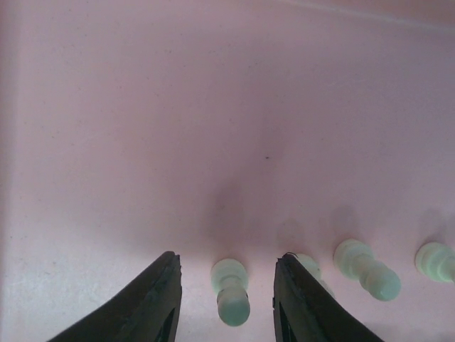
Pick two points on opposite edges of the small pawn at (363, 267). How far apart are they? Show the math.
Real span ≈ 2.8 cm
Edges: (339, 244), (394, 298)
Apparent span = √((394 - 339)² + (298 - 244)²) = 77 px
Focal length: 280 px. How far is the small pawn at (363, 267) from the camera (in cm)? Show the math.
Depth = focal length · real span / apparent span = 280 · 2.8 / 77 = 10.2 cm
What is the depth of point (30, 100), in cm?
10.3
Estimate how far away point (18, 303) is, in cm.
11.2
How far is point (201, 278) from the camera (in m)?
0.12
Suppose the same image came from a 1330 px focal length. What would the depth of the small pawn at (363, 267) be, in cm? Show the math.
Depth = focal length · real span / apparent span = 1330 · 2.8 / 77 = 48.4 cm
